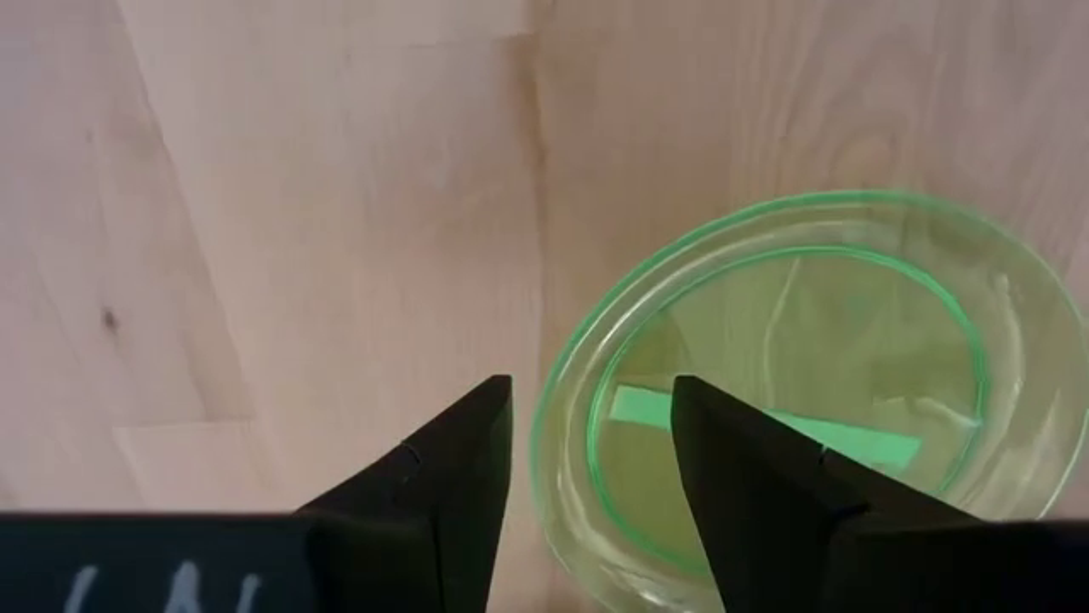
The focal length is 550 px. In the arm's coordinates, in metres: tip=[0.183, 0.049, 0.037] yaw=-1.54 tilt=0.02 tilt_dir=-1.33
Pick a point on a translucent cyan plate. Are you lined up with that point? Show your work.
Translucent cyan plate: pixel (853, 305)
Going straight down, the gripper lands at: (582, 318)
Error right in the picture ≈ 0.077 m
Error up in the picture ≈ 0.004 m
Picture right, in the arm's axes = (cos(yaw), sin(yaw)) = (cos(-1.54), sin(-1.54)) = (0.031, -1.000)
Picture up, in the arm's axes = (-sin(yaw), cos(yaw)) = (1.000, 0.031)
Move = error right · picture right + error up · picture up = 0.077 · (0.031, -1.000) + 0.004 · (1.000, 0.031) = (0.006, -0.077) m
New position = tip + move = (0.183, 0.049) + (0.006, -0.077) = (0.189, -0.028) m
Length of the move = √(0.006² + (-0.077)²) = 0.077 m
Lined up (within 0.02 m)? 0.077 ≥ 0.02, so no
